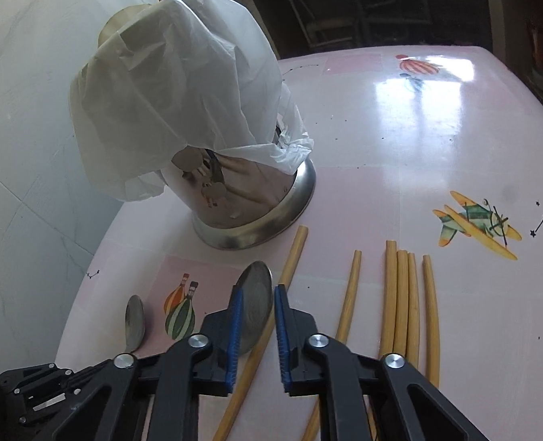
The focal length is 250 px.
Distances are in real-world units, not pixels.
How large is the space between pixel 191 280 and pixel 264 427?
0.125 metres

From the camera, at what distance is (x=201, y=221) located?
0.204m

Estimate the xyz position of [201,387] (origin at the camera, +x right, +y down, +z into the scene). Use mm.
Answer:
(-21, 51, 61)

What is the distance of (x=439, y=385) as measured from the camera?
0.277ft

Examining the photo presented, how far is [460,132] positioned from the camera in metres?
0.169

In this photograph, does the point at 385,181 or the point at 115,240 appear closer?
the point at 385,181

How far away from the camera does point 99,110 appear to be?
0.087 m

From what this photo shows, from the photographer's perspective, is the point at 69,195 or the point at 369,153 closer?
the point at 369,153

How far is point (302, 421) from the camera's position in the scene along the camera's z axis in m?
0.101

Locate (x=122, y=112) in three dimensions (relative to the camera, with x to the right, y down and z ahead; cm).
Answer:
(-6.6, -5.0, 8.9)

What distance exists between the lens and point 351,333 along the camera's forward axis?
0.403 ft

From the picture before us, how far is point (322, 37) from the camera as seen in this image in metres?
1.174

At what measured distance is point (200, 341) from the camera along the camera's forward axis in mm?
73

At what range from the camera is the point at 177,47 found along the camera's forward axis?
78 mm

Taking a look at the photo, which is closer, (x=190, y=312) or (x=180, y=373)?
(x=180, y=373)

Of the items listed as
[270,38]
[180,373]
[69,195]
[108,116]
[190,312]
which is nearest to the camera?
[180,373]

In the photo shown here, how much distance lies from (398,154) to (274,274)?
14.0cm

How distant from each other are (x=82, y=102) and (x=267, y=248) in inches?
6.02

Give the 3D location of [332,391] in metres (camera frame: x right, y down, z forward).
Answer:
(0.017, 0.046, 0.054)

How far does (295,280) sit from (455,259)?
10.6 cm

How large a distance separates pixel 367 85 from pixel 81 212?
1.964ft

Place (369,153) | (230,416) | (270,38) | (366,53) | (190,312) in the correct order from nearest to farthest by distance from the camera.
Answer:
(230,416) → (190,312) → (369,153) → (366,53) → (270,38)

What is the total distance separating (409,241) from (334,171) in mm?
86
